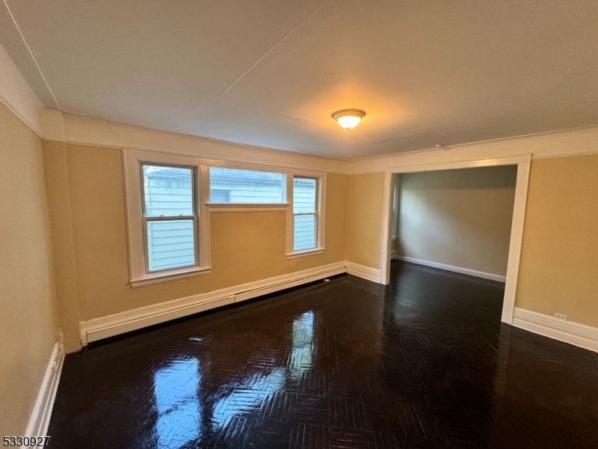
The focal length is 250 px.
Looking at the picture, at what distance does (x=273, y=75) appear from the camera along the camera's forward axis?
1725mm

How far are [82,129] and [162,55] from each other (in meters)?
1.95

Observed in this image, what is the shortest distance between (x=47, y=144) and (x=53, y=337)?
1974 mm

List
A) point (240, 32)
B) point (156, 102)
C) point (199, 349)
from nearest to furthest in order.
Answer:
1. point (240, 32)
2. point (156, 102)
3. point (199, 349)

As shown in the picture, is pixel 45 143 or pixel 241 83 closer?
pixel 241 83

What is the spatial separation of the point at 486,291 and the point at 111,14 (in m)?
6.33

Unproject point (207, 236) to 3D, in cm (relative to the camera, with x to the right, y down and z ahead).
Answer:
(-140, 19, 375)

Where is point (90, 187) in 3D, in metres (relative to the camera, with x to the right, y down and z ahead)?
(-2.40, -0.43, 2.82)

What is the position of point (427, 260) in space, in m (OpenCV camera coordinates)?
(3.50, 0.97, 6.69)

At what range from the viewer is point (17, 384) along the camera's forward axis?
1.55 m

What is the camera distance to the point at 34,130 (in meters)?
2.22

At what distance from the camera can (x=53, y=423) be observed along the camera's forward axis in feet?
6.25

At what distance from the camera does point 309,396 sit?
7.29 ft

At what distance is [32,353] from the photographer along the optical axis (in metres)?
1.84

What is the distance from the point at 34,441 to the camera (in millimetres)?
1668

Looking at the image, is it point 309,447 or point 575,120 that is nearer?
point 309,447

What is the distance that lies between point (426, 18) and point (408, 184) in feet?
20.8

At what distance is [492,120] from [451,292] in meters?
3.37

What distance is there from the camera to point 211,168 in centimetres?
373

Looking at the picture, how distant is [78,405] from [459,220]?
7.20 m

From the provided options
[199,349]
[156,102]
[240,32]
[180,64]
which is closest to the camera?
[240,32]

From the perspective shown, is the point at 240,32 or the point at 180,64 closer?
the point at 240,32

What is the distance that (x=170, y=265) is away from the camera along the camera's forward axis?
355 centimetres
